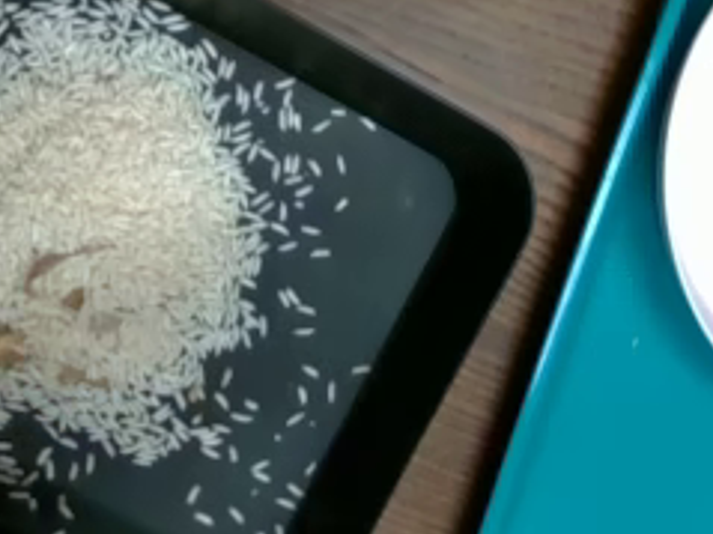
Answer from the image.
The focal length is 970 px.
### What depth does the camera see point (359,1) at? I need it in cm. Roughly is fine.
30 cm.

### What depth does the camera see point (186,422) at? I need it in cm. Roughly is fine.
31 cm.

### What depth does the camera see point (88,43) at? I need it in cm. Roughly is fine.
28 cm.

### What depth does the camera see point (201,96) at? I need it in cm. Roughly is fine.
29 cm.

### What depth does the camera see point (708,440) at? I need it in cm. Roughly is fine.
35 cm.

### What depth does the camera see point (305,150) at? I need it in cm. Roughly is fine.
30 cm.

